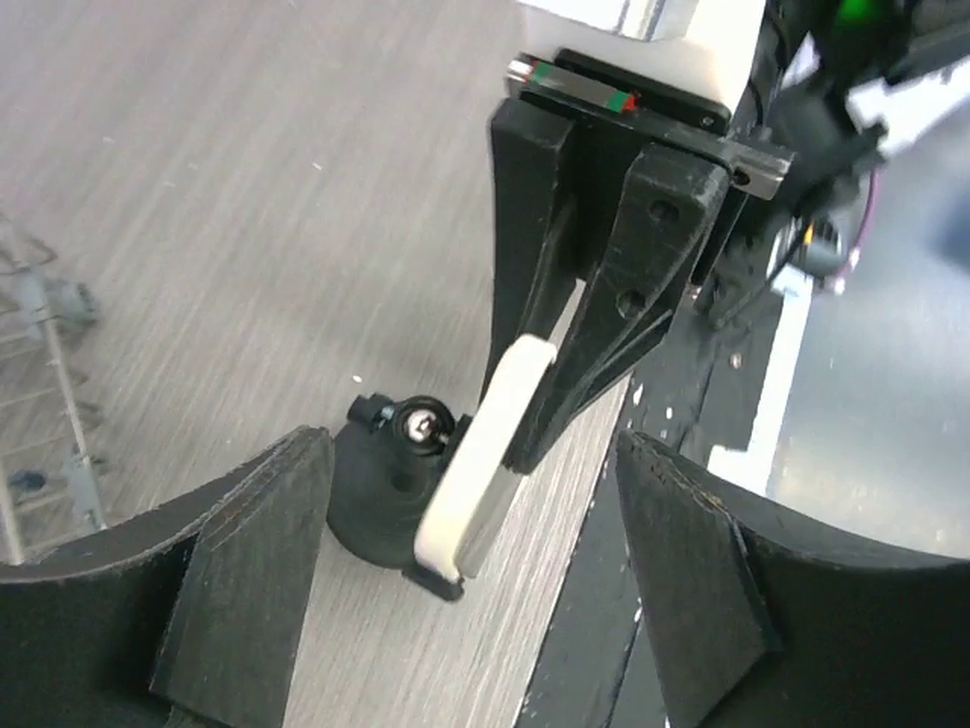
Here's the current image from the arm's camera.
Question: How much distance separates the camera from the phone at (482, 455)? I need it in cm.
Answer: 16.9 cm

